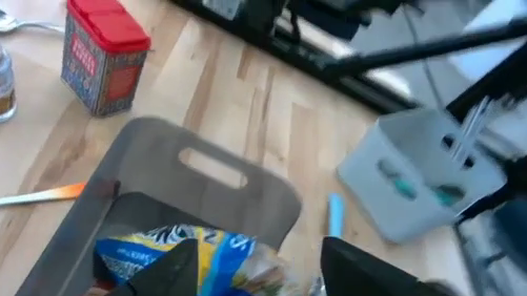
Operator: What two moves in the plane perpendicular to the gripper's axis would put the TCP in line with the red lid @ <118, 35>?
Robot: 3.9 inches to the left / 3.2 inches up.
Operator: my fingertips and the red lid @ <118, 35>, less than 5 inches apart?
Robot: No.
